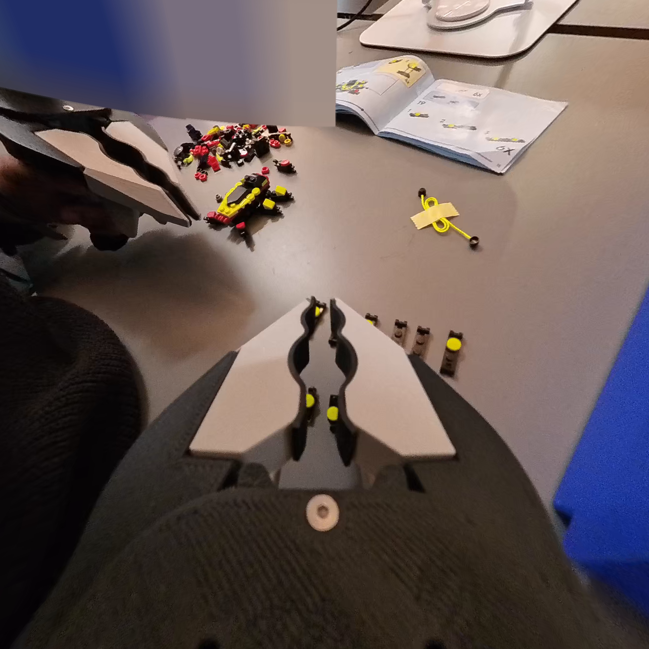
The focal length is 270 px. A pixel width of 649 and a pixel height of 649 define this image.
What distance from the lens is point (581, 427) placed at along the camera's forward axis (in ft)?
0.46

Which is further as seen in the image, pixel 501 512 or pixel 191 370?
pixel 191 370

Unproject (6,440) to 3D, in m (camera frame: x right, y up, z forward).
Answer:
(-0.164, -0.060, 0.140)

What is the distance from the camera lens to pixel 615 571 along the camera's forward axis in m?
0.08

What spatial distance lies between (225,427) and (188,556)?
0.03m

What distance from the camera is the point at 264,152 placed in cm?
31.4

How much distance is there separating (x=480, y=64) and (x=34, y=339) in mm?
486

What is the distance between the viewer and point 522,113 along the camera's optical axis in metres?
0.25

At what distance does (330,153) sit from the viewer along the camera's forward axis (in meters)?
0.29

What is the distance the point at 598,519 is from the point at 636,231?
0.19m

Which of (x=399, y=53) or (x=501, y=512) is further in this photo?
(x=399, y=53)

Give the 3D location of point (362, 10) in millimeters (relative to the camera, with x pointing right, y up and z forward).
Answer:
(55, 457, 396)

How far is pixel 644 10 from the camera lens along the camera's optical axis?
280mm

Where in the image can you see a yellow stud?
(317, 311)

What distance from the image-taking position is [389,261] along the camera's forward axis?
0.21 metres

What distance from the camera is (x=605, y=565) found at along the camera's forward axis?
0.260 feet

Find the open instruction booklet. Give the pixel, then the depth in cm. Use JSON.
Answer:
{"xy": [456, 116], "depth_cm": 26.5}

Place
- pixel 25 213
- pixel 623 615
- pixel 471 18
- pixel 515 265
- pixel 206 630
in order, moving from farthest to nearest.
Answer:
1. pixel 471 18
2. pixel 25 213
3. pixel 515 265
4. pixel 623 615
5. pixel 206 630

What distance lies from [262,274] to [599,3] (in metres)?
0.48
